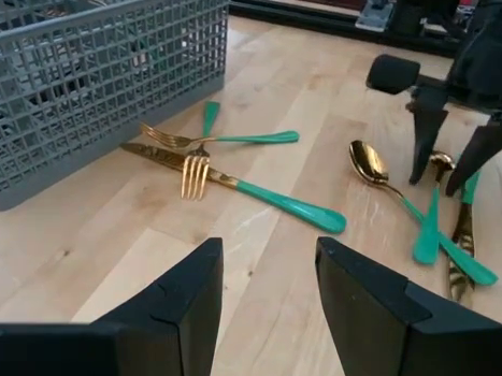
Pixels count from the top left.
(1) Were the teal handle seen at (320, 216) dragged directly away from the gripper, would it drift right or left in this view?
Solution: right
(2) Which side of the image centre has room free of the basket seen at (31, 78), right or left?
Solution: right
